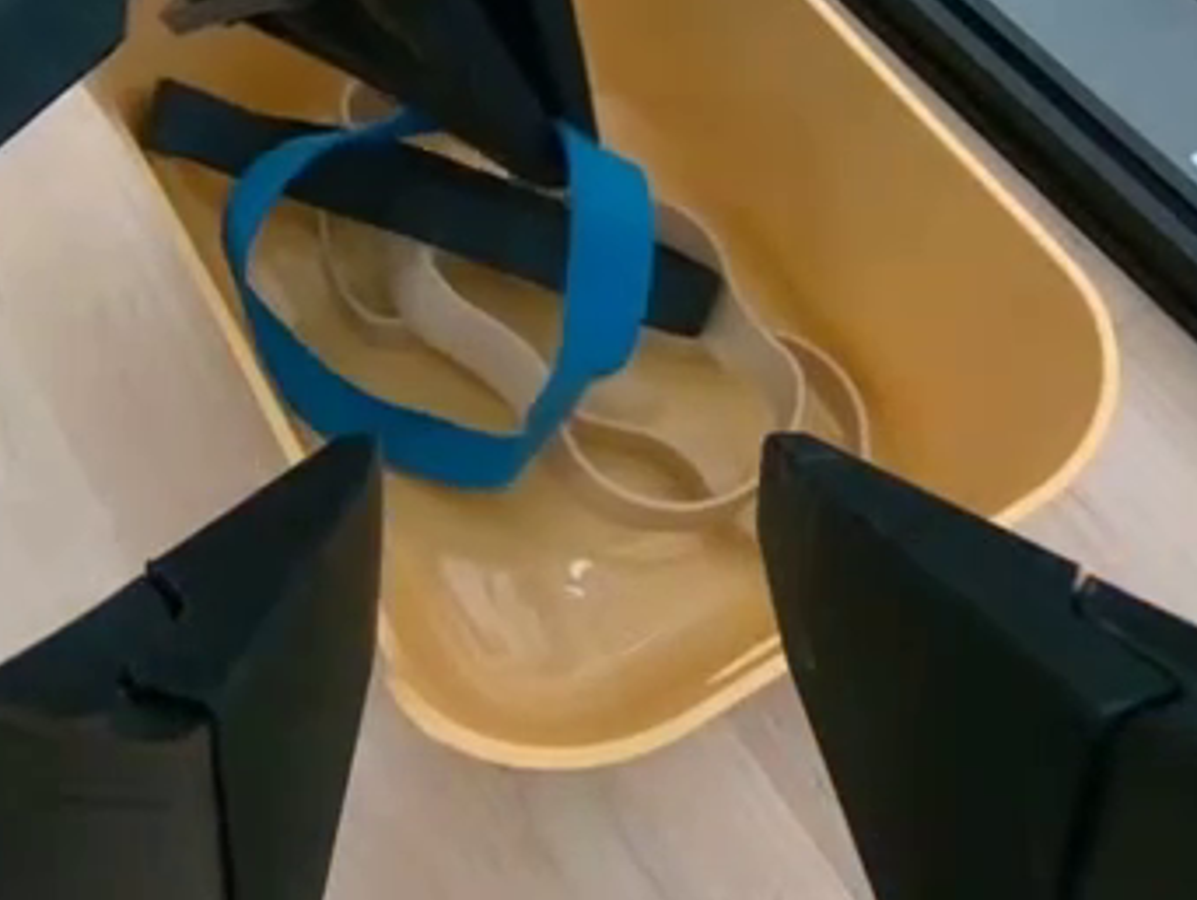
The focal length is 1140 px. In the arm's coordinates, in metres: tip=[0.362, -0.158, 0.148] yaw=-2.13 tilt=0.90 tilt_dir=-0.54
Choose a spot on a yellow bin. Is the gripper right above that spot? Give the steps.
Yellow bin: at (579, 632)
Spot straight below the gripper: (531, 728)
Offset right in the image ≈ 0.012 m
Offset up in the image ≈ 0.023 m
Image right, in the arm's axes = (cos(yaw), sin(yaw)) = (cos(-2.13), sin(-2.13)) = (-0.531, -0.848)
Image up, in the arm's axes = (-sin(yaw), cos(yaw)) = (0.848, -0.531)
Move = offset right × image right + offset up × image up = 0.012 × (-0.531, -0.848) + 0.023 × (0.848, -0.531) = (0.013, -0.022) m
New position = tip + move = (0.362, -0.158) + (0.013, -0.022) = (0.375, -0.180) m
Length of the move = √(0.013² + (-0.022)²) = 0.026 m
Lined up (within 0.02 m)? 0.026 ≥ 0.02, so no
